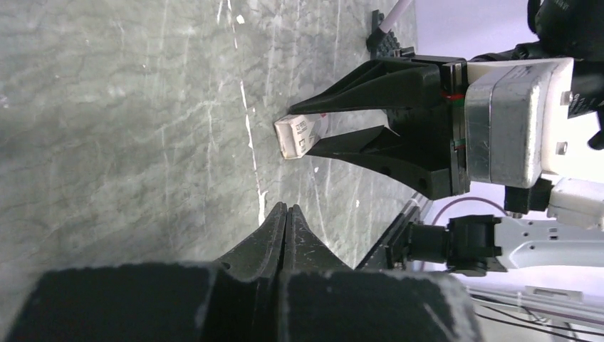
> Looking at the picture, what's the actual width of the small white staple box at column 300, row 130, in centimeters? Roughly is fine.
3
